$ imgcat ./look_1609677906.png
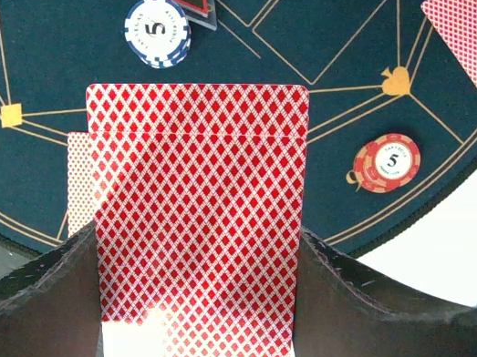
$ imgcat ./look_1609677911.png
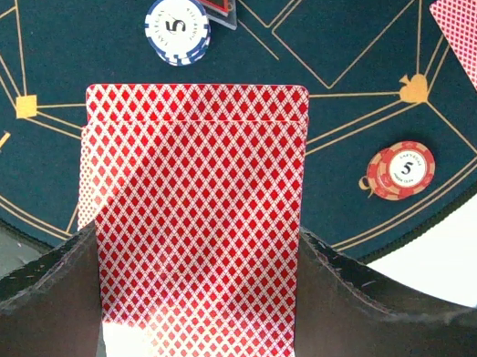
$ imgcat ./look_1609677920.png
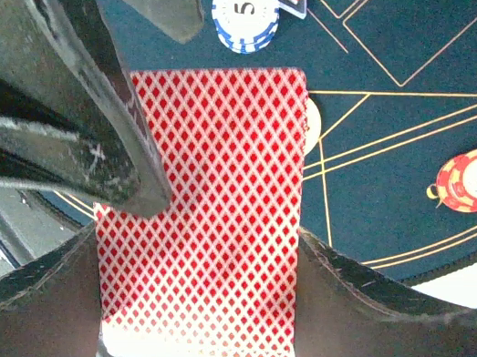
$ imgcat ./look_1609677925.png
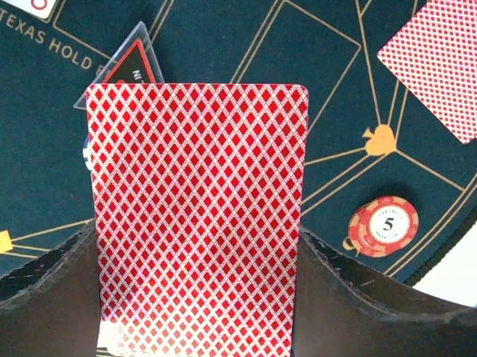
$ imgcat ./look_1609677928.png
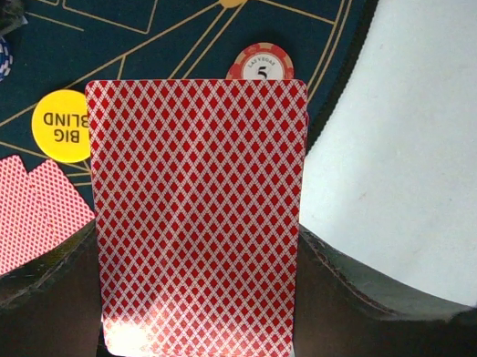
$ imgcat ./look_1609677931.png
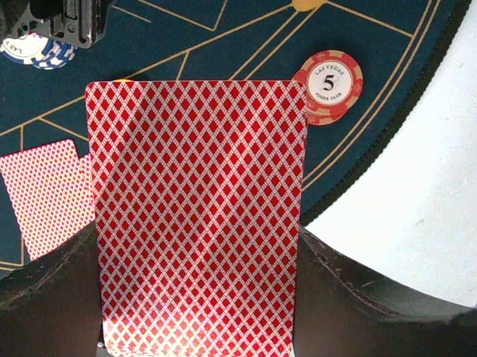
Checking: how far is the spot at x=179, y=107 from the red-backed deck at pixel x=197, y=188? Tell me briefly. Looks like 0.024 metres.
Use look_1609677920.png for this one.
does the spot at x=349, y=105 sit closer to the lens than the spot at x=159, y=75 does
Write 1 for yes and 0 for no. 0
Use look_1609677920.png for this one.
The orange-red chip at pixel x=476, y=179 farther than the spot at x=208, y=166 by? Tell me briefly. Around 0.165 metres, I think.
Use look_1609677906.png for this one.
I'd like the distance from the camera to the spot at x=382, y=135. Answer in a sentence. Its depth is about 0.307 metres.
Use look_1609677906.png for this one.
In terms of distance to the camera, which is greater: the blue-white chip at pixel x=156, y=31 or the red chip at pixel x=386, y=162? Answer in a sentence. The red chip is more distant.
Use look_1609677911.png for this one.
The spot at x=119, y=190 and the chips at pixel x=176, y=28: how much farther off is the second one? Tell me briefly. Estimated 0.133 metres.
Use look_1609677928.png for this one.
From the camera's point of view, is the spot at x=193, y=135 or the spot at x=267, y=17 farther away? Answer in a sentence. It's the spot at x=267, y=17.
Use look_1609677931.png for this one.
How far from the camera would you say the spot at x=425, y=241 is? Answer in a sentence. I'd say 0.283 metres.
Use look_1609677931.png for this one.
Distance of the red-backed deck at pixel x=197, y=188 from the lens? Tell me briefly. Roughly 0.114 metres from the viewpoint.
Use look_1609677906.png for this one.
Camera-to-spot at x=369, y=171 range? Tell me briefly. About 0.301 metres.
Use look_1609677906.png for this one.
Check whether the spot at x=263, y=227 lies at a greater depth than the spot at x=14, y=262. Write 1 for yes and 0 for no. 0
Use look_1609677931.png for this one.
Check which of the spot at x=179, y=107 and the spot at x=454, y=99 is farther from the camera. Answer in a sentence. The spot at x=454, y=99 is the more distant one.
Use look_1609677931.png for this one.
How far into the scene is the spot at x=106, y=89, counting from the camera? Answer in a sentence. The spot at x=106, y=89 sits about 0.108 metres away.
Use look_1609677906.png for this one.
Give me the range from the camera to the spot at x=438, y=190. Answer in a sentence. It's 0.319 metres away.
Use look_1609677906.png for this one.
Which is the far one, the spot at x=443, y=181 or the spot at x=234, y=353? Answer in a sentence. The spot at x=443, y=181 is farther.
